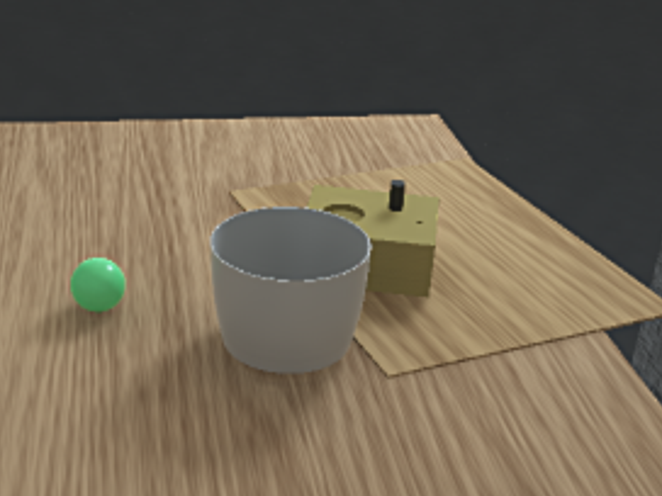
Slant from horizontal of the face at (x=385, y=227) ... 1°
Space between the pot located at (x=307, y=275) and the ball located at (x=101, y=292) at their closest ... 7.9 cm
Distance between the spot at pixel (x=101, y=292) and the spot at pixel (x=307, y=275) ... 16.3 cm
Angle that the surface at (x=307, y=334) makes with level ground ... 83°
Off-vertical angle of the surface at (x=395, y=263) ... 0°
